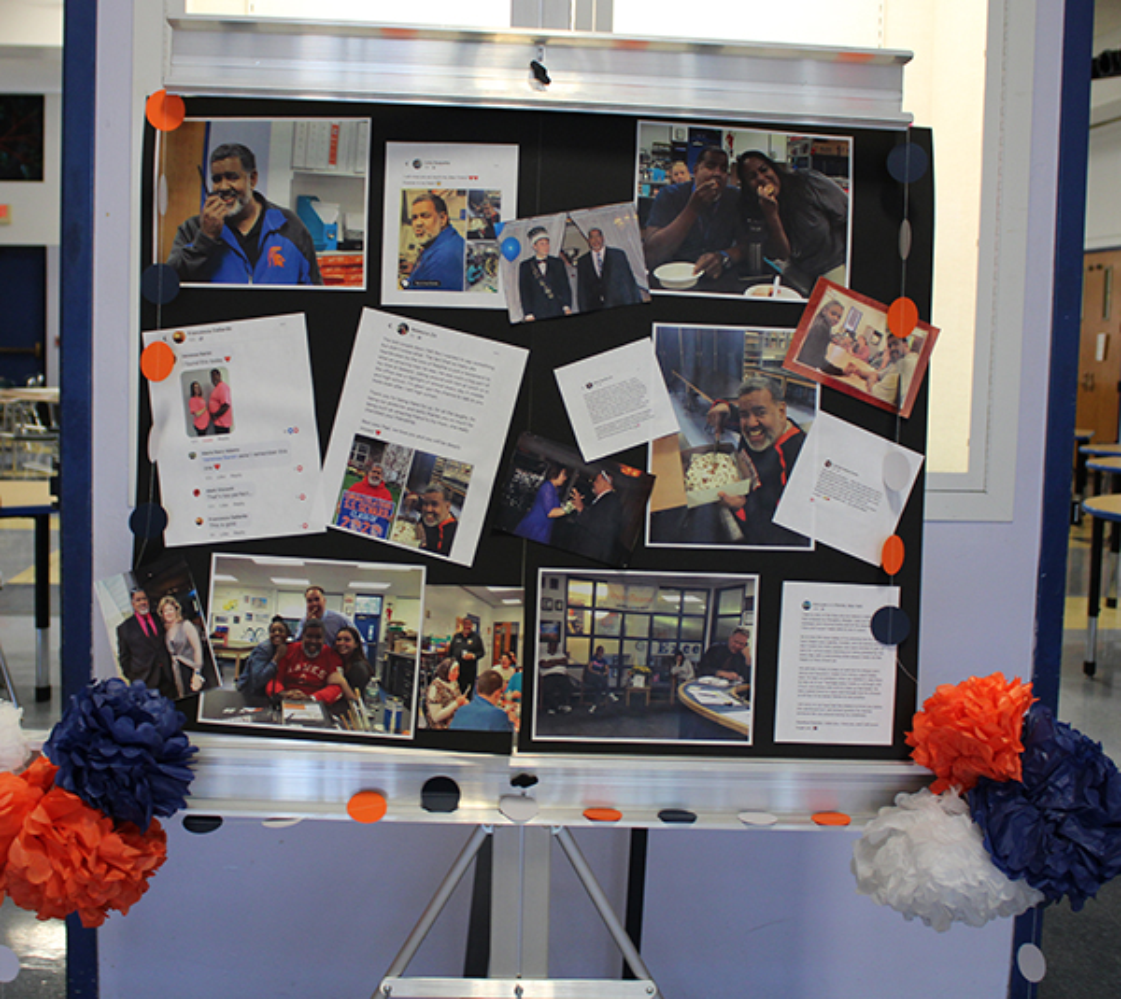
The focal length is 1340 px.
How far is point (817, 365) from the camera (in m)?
1.71
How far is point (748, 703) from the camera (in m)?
1.72
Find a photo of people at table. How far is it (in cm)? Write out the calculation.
Position in the image: (645, 658)
Endpoints: (535, 660), (753, 656)
Apparent size = sqrt((753 - 535)**2 + (660 - 656)**2) = 218 px
Actual size ~ 27.8 cm
Distance = focal length * actual size / apparent size = 1340 * 27.8 / 218 = 170.9 cm
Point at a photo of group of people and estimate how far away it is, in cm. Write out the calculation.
Position in the image: (314, 645)
Endpoints: (210, 635), (417, 654)
Apparent size = sqrt((417 - 210)**2 + (654 - 635)**2) = 208 px
Actual size ~ 26.3 cm
Distance = focal length * actual size / apparent size = 1340 * 26.3 / 208 = 169.4 cm
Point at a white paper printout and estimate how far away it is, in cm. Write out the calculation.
Position in the image: (421, 434)
Endpoints: (400, 546), (439, 327)
Apparent size = sqrt((439 - 400)**2 + (546 - 327)**2) = 222 px
Actual size ~ 27.9 cm
Distance = focal length * actual size / apparent size = 1340 * 27.9 / 222 = 168.4 cm
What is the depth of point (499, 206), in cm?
167.9
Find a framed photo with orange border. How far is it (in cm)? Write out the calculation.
Position in the image: (860, 350)
Endpoints: (802, 318), (922, 383)
Apparent size = sqrt((922 - 802)**2 + (383 - 318)**2) = 136 px
Actual size ~ 17.3 cm
Distance = focal length * actual size / apparent size = 1340 * 17.3 / 136 = 170.5 cm
